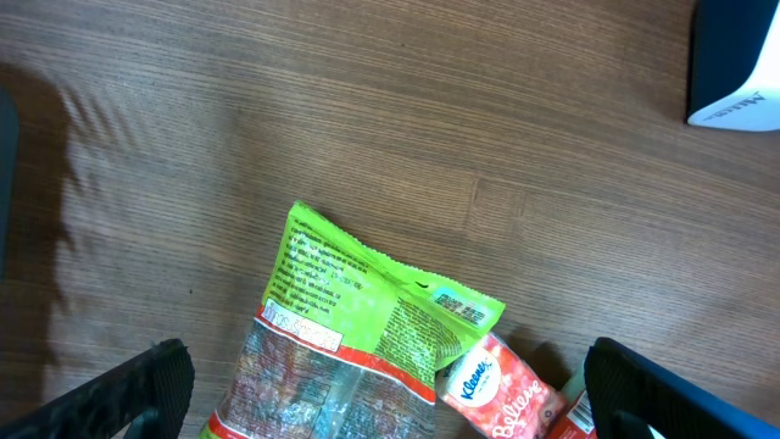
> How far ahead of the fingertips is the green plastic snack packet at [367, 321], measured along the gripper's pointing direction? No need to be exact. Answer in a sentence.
To be level with the green plastic snack packet at [367, 321], the gripper must still advance 0.10 m.
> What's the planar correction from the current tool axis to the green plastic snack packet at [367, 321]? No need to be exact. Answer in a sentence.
The in-plane displacement from the gripper axis to the green plastic snack packet at [367, 321] amounts to 0.01 m left and 0.08 m down.
